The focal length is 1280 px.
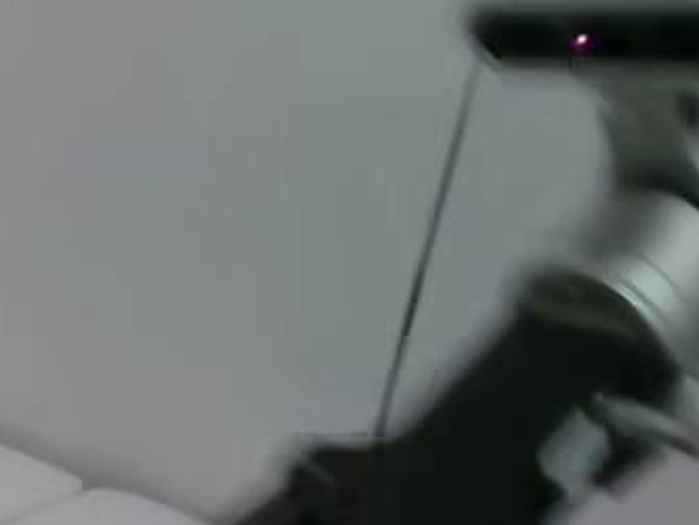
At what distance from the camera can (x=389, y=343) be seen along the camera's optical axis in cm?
83.0

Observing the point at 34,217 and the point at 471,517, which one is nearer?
the point at 471,517

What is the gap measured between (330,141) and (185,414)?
0.697ft

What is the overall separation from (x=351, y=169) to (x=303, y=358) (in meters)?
0.129

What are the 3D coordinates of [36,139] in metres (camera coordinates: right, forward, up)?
(-0.221, 0.892, 0.087)

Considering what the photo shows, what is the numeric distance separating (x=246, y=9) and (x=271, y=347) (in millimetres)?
226

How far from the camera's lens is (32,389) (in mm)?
907

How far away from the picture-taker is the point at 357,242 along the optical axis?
0.832m

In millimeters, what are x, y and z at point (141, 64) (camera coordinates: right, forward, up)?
(-142, 866, 136)

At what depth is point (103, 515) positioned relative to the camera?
82.9cm

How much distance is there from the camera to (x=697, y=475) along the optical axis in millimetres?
788

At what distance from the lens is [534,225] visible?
802 mm

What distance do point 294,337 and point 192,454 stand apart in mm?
112

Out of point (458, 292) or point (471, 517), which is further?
point (458, 292)

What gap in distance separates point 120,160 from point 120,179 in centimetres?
1.3

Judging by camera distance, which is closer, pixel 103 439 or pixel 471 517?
pixel 471 517

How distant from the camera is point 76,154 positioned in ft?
2.899

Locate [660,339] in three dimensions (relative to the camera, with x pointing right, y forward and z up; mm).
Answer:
(94, 396, -23)

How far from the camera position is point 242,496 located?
2.839 feet

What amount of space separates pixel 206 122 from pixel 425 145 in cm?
15.1

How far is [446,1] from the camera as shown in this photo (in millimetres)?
809
